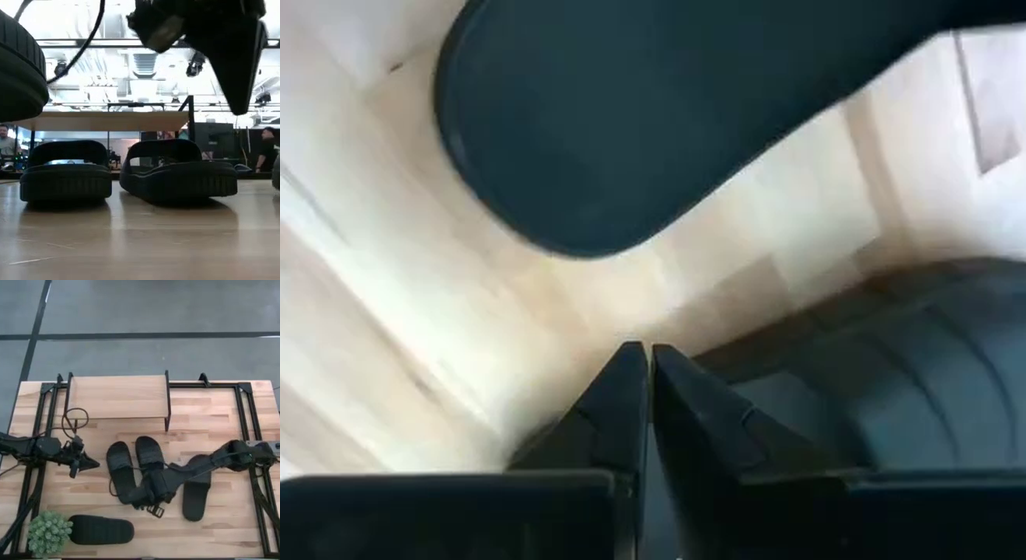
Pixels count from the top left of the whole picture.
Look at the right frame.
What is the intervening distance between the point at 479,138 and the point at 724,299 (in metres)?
0.11

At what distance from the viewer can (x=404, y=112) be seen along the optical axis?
146mm

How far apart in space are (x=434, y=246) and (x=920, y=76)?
178 millimetres

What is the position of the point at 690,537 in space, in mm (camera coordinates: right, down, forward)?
(6, 40, 80)

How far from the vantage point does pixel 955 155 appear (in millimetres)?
202

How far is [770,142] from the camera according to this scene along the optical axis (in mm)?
155

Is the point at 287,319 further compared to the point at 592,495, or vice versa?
the point at 287,319

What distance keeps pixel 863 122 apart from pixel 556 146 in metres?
0.11

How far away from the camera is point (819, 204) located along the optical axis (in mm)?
196

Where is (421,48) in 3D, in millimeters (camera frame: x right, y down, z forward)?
(-67, -66, 140)

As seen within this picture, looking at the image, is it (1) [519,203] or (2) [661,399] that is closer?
(2) [661,399]

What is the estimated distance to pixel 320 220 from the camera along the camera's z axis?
0.15m

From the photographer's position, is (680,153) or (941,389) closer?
(680,153)

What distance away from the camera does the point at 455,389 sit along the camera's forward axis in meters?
0.19

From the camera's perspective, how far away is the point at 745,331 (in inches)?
8.41

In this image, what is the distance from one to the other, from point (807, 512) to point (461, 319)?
0.16 m

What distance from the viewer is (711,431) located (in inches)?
2.72
